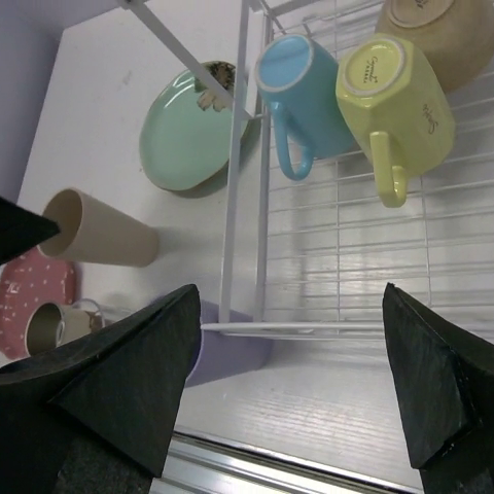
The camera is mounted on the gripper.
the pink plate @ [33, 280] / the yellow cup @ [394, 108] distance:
26.1 inches
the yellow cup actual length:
4.7 inches
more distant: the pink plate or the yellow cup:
the pink plate
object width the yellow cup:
3.1 inches
